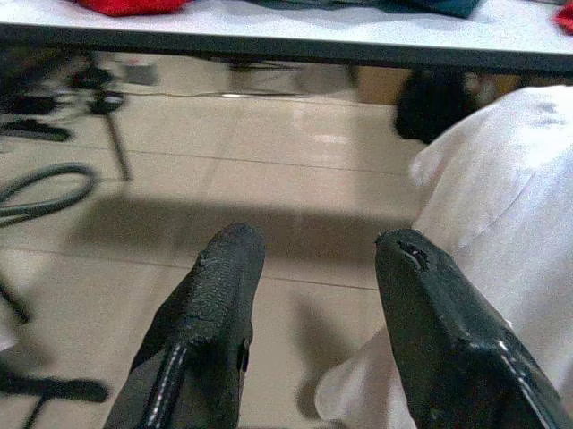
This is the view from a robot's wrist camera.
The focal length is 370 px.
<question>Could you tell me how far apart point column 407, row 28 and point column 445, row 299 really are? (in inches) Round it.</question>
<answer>roughly 16 in</answer>
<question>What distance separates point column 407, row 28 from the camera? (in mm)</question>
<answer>The camera is 393 mm from point column 407, row 28.</answer>
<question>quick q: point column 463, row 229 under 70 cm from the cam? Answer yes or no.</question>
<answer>Yes</answer>
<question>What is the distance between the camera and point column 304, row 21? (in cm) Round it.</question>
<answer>Around 40 cm.</answer>
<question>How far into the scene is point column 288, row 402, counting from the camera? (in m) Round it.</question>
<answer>Maybe 0.80 m.</answer>
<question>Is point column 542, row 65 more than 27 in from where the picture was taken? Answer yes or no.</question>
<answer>No</answer>
